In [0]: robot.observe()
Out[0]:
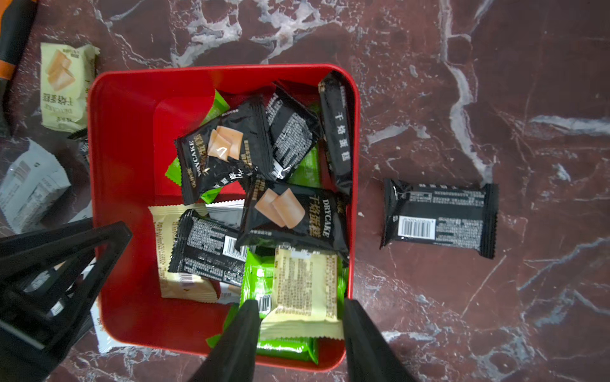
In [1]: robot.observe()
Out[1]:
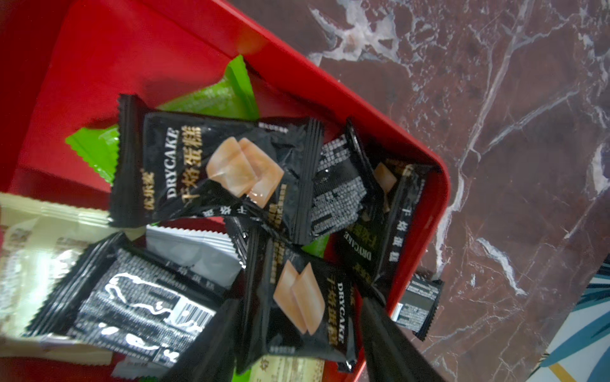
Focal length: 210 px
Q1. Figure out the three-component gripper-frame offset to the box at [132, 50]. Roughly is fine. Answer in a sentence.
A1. The fingertips will meet the box at [132, 50] after a gripper-frame move of 81 millimetres to the left, 97 millimetres up and 56 millimetres forward.

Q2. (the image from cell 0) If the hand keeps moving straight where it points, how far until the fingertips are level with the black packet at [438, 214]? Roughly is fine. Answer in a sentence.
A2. For the fingertips to be even with the black packet at [438, 214], the arm must advance 78 millimetres.

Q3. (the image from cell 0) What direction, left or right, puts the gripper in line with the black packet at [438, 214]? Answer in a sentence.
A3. To line up with the black packet at [438, 214], the gripper must shift right.

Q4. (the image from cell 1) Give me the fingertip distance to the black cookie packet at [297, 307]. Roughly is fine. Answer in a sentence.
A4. The black cookie packet at [297, 307] lies roughly 3 millimetres from the fingertips.

